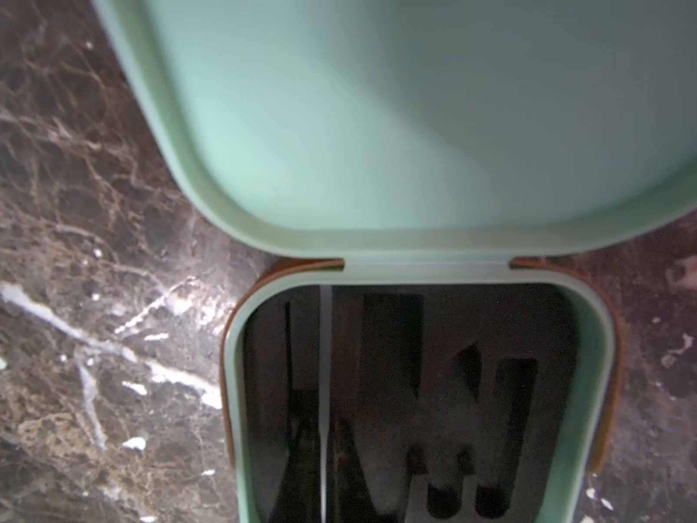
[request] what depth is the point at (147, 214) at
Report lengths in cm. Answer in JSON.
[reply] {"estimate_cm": 8.1}
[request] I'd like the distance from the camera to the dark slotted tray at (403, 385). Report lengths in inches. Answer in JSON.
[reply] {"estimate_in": 3.8}
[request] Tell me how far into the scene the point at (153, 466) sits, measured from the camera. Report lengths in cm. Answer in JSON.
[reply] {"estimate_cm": 10.2}
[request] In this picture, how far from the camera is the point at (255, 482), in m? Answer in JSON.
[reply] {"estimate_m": 0.098}
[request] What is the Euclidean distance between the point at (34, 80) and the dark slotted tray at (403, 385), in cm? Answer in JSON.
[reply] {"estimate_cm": 13.3}
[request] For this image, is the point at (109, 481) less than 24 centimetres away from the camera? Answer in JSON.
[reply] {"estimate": true}
